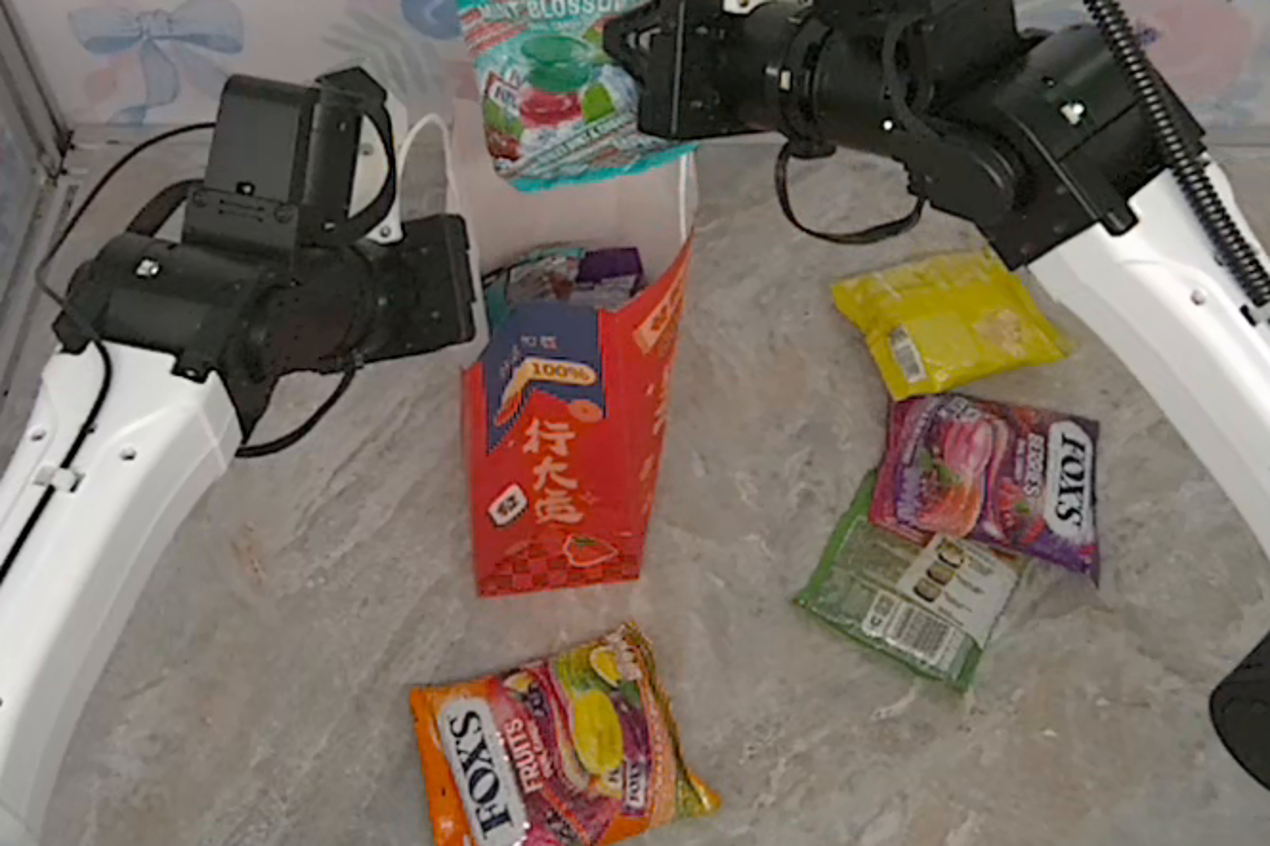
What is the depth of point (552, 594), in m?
0.96
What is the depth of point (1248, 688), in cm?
54.6
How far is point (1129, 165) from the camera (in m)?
0.51
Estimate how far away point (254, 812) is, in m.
0.87
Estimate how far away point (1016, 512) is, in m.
0.97
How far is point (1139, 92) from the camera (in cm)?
49.4
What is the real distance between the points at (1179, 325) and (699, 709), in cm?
51.0
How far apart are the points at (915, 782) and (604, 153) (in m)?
0.44
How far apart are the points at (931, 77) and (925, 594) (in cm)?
51.7
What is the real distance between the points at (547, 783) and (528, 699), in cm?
5.3
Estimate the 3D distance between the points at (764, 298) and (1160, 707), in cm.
41.1
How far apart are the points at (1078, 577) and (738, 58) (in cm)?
51.8
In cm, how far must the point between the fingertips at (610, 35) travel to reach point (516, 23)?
6.0
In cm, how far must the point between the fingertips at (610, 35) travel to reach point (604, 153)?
7.0
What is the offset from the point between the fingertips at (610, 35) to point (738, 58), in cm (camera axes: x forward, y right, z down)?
-9.6, 5.8, 2.7
